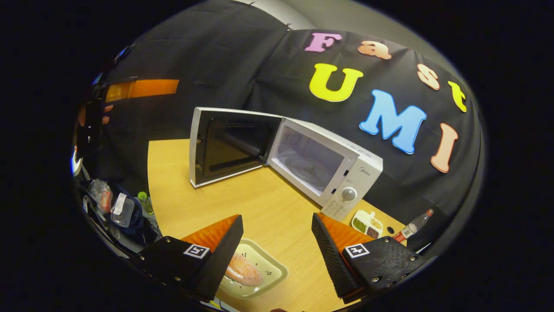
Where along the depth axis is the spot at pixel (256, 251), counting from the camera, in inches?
9.2 in
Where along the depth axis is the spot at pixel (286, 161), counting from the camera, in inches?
22.3 in
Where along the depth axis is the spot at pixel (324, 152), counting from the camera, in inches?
17.6 in
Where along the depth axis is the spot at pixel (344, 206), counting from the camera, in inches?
14.2 in
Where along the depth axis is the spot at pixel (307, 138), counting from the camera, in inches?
18.8 in
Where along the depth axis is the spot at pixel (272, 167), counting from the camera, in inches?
24.5 in
